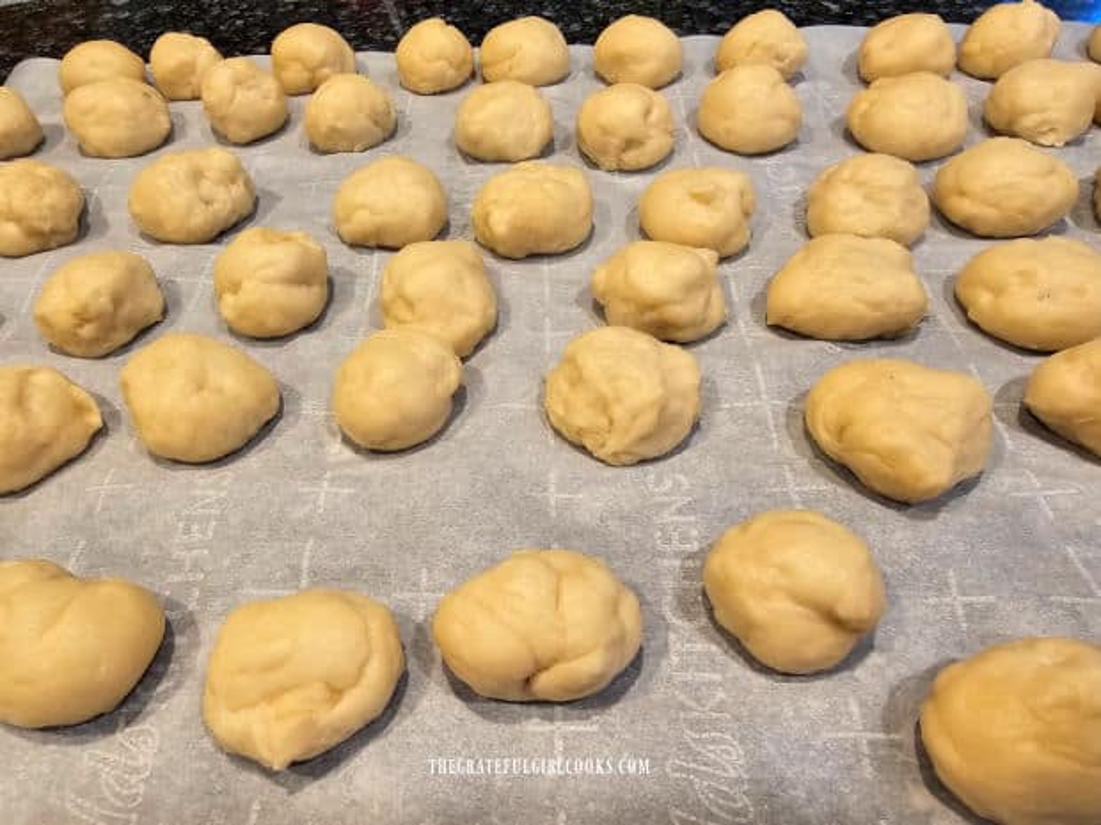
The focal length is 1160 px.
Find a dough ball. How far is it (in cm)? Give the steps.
Location: (538, 627)
Opposite edges: (432, 636), (641, 618)
Size in the image = sqrt((641 - 432)^2 + (636 - 618)^2) = 210 px
Physical size: about 4.5 cm
Distance = focal length * physical size / size in the image = 1160 * 4.5 / 210 = 24.9 cm
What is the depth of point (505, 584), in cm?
25.2
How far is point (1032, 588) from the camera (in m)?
0.265
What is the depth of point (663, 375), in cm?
29.2
